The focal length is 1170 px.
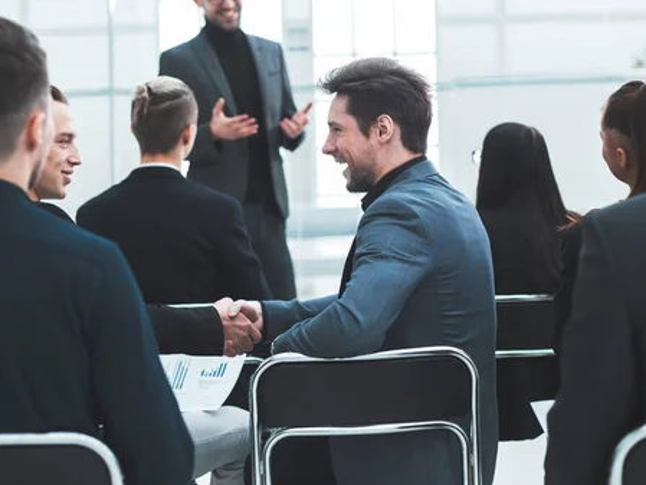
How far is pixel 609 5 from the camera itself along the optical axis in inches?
235

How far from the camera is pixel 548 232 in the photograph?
3218 millimetres

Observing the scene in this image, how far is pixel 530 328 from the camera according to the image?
283cm

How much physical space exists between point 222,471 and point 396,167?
0.87 metres

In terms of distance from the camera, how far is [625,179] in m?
2.53

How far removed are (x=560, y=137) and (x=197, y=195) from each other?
3395 millimetres

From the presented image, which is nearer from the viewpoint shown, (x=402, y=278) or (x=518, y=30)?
(x=402, y=278)

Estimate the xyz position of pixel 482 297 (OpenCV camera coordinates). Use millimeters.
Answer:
(322, 110, 2360)

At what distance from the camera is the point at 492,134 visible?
3337 mm

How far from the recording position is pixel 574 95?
19.5 feet

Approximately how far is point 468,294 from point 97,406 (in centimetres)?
110

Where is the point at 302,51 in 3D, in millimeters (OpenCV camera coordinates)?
(-102, -969, 5909)

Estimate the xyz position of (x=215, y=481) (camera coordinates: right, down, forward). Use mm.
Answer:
(-269, 596, 2909)

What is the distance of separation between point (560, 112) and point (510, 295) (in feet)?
10.4

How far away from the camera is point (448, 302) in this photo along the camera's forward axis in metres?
2.32

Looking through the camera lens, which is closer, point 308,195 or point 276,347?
point 276,347

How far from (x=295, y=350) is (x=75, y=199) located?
3.96 meters

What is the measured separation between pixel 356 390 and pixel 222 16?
2.50m

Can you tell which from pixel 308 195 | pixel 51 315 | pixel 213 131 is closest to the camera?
pixel 51 315

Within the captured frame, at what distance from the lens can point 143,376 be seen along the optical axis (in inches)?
53.6

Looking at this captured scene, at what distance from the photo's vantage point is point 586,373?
4.32 feet

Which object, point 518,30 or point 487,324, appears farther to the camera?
point 518,30

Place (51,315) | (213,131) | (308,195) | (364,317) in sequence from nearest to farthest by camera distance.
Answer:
1. (51,315)
2. (364,317)
3. (213,131)
4. (308,195)
